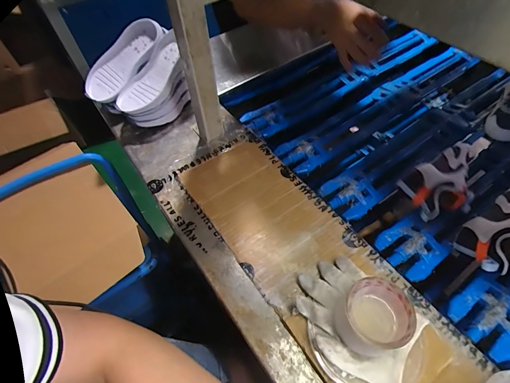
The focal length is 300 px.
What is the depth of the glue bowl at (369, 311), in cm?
37.3
